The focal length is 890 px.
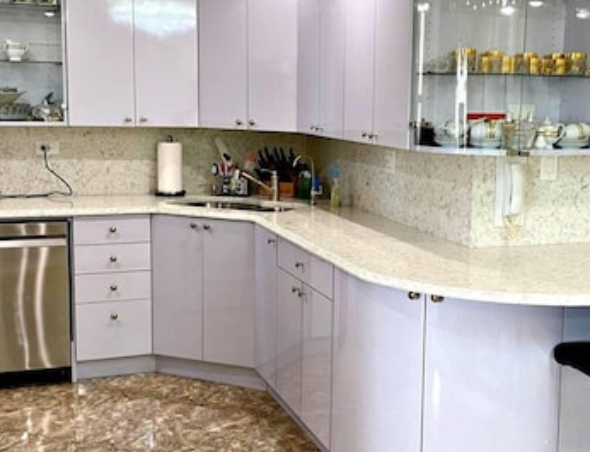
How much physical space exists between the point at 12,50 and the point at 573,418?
11.4ft

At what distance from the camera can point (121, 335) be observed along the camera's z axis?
482cm

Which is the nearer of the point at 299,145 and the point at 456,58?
the point at 456,58

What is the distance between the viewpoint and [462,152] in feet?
10.6

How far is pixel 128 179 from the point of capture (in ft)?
17.6

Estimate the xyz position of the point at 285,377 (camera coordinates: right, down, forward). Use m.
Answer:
(-0.04, 0.70, 4.12)

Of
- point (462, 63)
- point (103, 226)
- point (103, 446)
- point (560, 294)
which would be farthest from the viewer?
point (103, 226)

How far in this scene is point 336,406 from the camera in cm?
348

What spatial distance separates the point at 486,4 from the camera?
3.24 meters

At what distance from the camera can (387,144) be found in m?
3.54

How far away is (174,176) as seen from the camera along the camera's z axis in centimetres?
515

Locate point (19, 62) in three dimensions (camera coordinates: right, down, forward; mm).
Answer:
(-1460, -875, 4910)

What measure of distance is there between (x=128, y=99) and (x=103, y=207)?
24.5 inches

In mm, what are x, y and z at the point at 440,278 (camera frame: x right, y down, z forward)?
(496, 180, 2986)

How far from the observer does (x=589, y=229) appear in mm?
3753

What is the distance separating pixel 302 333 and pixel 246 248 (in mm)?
849

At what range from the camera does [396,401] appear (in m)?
3.14

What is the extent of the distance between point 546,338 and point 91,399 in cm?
244

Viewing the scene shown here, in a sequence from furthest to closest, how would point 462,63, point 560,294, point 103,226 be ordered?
point 103,226 > point 462,63 > point 560,294

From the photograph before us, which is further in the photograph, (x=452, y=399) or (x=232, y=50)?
(x=232, y=50)

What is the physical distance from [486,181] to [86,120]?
236 centimetres

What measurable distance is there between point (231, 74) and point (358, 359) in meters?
2.14

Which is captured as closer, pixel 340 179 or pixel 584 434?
pixel 584 434
